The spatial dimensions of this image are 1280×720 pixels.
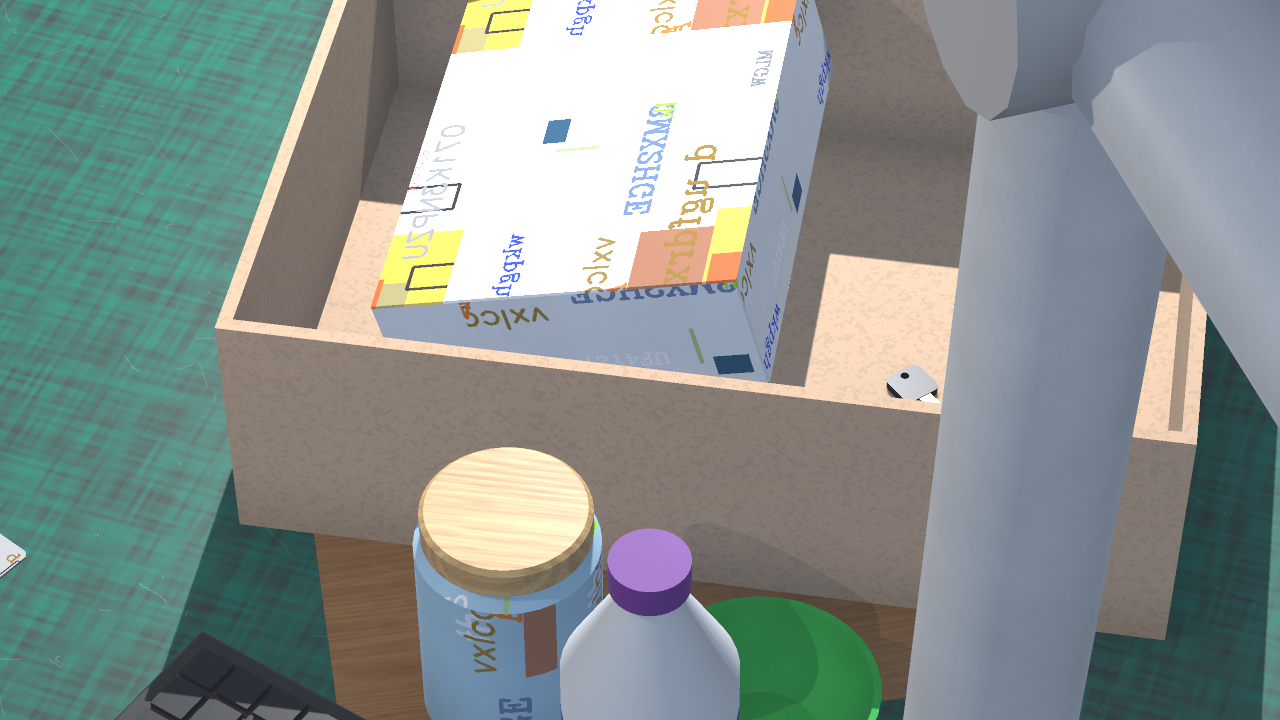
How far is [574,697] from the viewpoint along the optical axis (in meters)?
1.249

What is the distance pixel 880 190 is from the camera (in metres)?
1.639

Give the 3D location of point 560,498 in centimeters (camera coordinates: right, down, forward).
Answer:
(-3.1, 5.4, 134.7)

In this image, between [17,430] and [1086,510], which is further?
[17,430]

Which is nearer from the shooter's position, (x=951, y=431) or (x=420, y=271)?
(x=951, y=431)

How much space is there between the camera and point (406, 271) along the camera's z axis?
1.484m

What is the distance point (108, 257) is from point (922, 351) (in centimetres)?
38.3

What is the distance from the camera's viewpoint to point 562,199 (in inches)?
58.72

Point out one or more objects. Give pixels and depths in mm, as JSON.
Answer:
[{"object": "jar", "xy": [502, 582], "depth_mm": 1323}]

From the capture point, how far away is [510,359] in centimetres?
139.6

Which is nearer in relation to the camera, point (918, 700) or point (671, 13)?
point (918, 700)

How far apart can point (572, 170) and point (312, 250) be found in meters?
0.129

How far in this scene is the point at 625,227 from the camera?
1467 millimetres

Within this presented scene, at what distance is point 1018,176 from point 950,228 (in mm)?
828

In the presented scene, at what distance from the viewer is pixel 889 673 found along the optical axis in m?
1.435

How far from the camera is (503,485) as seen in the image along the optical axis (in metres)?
1.352

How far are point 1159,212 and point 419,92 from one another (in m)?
0.996

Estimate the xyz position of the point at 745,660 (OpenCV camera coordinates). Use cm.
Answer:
(4.4, 12.4, 142.2)
